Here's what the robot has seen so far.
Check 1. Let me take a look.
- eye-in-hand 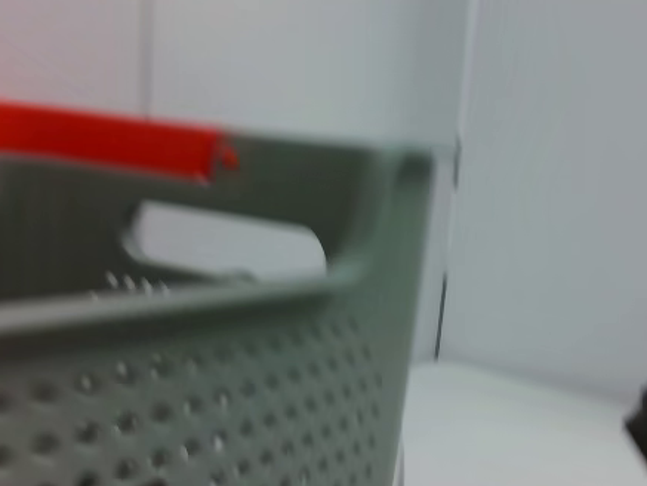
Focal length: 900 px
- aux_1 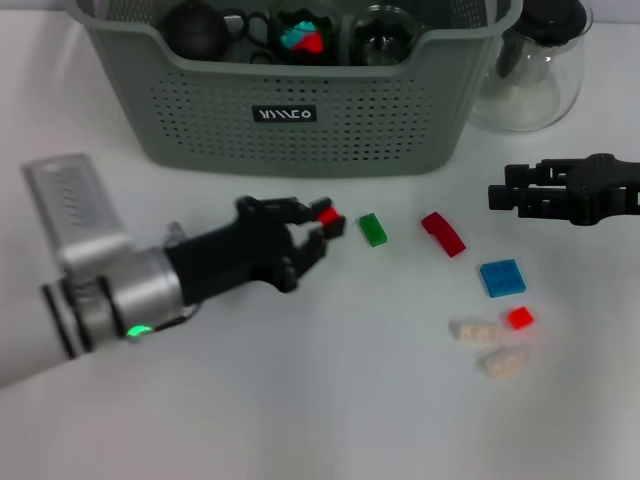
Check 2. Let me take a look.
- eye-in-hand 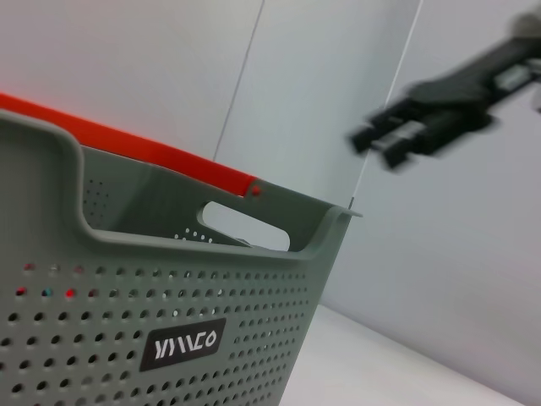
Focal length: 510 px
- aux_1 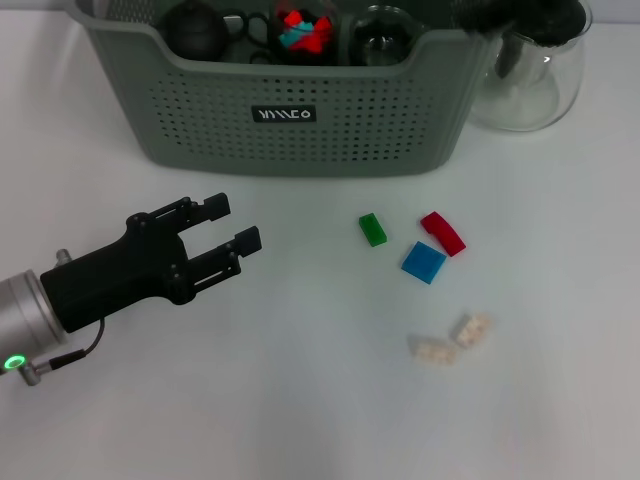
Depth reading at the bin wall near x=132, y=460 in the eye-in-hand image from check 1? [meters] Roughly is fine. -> 0.20
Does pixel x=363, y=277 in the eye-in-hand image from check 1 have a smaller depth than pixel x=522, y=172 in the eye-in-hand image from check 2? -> Yes
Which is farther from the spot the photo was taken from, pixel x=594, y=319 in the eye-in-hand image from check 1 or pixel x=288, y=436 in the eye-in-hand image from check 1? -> pixel x=594, y=319 in the eye-in-hand image from check 1
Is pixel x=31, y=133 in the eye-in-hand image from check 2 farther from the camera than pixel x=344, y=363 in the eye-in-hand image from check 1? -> No
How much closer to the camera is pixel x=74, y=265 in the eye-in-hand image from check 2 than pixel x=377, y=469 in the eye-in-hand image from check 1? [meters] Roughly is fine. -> 0.10
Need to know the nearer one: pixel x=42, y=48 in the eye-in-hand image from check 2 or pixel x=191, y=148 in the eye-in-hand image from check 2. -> pixel x=42, y=48 in the eye-in-hand image from check 2
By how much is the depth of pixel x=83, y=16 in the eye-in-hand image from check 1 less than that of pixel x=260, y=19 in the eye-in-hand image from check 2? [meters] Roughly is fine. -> 0.12
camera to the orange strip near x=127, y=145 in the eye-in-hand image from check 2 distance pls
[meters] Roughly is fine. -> 0.51
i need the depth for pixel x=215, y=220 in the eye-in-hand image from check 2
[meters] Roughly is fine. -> 0.70
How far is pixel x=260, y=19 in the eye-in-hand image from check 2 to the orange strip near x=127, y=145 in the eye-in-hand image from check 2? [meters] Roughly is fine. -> 0.23
